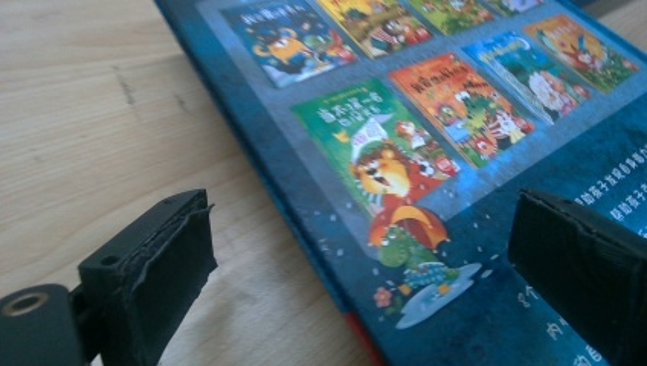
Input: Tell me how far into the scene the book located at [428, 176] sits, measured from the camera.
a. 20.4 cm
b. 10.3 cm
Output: b
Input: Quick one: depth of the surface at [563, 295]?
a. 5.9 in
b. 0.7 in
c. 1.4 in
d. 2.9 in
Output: d
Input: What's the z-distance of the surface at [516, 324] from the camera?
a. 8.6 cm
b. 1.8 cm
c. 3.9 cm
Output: a
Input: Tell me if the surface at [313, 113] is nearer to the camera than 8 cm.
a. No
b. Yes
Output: a
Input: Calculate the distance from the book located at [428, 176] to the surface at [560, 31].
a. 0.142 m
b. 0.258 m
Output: a
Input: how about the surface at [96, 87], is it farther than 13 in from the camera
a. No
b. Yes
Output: a
